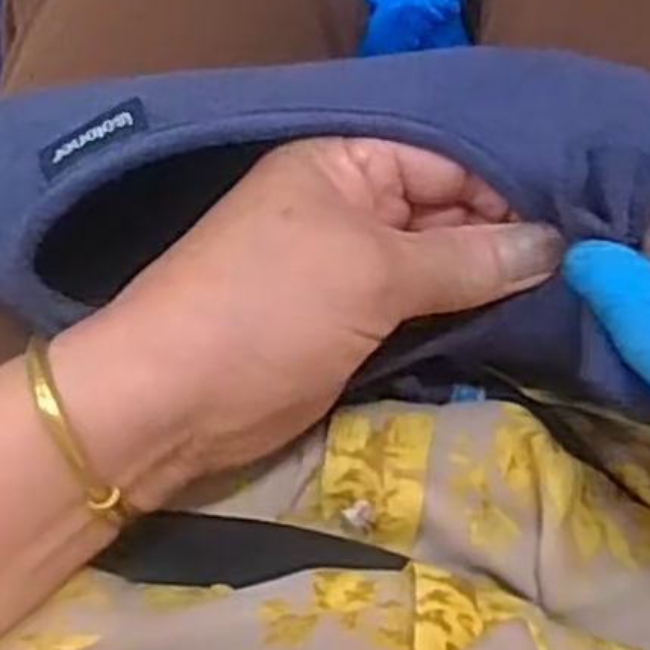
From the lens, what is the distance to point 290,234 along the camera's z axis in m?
0.263

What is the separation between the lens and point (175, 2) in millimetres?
347

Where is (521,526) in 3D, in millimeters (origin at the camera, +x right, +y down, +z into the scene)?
(54, 54, 305)

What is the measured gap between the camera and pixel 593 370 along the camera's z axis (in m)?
0.264

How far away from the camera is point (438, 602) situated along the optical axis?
0.234 meters

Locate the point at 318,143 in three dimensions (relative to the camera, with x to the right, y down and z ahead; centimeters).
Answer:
(-0.2, -4.9, 27.9)

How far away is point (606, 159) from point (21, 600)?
182 mm

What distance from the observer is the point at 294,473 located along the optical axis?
1.033 ft

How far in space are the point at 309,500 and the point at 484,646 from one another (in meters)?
0.106

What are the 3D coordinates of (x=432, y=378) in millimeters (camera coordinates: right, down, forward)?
(33, 15, 336)

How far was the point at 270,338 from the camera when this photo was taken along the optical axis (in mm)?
256

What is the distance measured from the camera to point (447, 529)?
0.994 feet

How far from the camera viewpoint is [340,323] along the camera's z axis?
0.258m

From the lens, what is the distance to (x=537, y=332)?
0.297 metres
